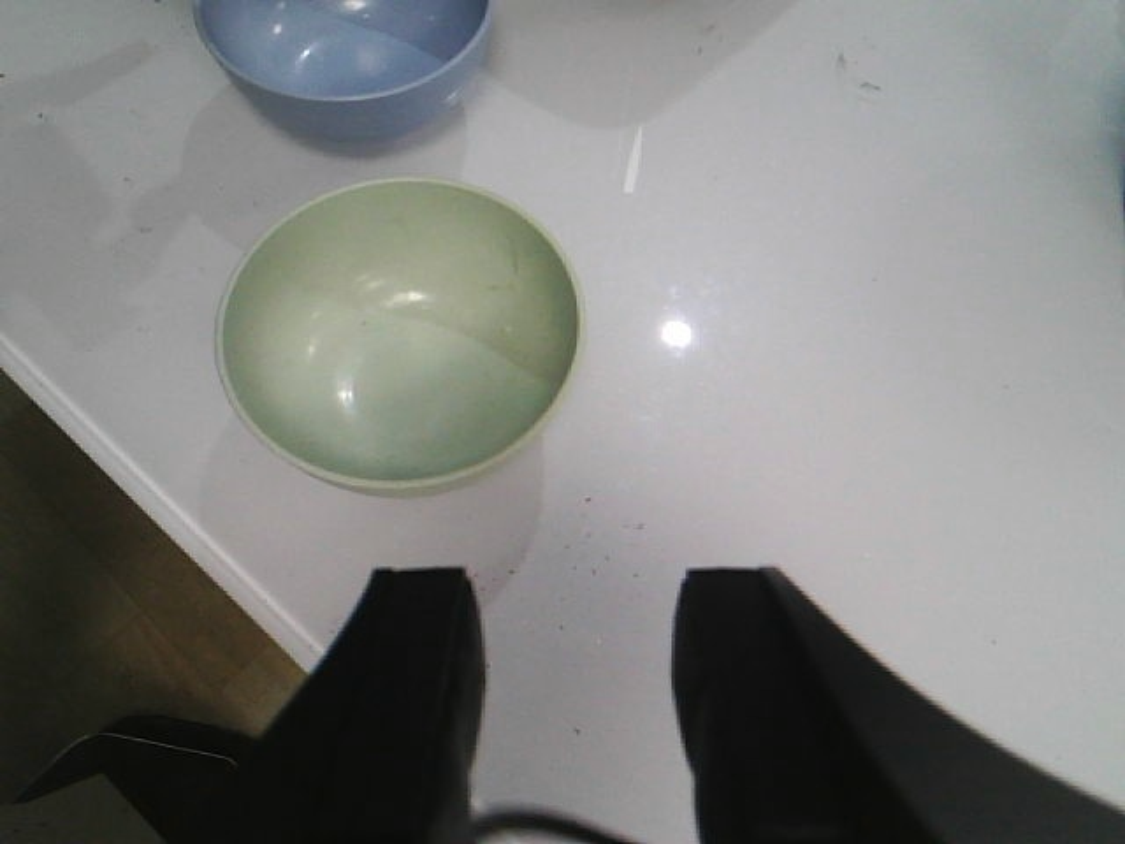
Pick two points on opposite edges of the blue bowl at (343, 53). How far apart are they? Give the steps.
True size ≈ 10.8 cm
Edge pixels: (225, 72), (471, 72)
Size in the image = 471 - 225 = 246 px
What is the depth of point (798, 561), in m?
0.349
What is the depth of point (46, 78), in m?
0.448
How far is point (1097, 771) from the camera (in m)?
0.318
